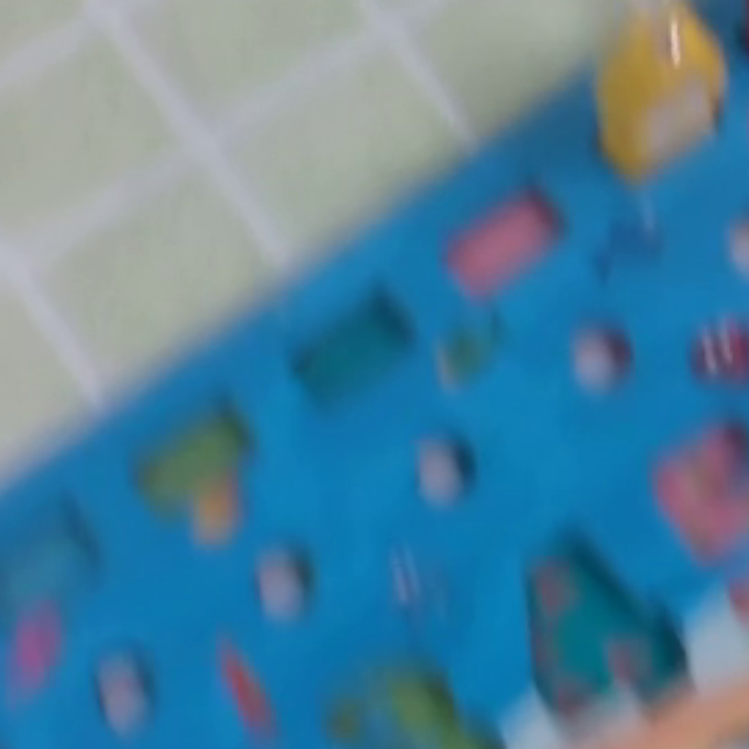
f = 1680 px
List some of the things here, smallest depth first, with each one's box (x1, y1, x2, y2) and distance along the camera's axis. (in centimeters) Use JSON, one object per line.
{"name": "yellow toy block", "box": [597, 3, 727, 180], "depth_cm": 32.2}
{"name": "red toy block", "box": [448, 191, 561, 301], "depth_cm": 34.6}

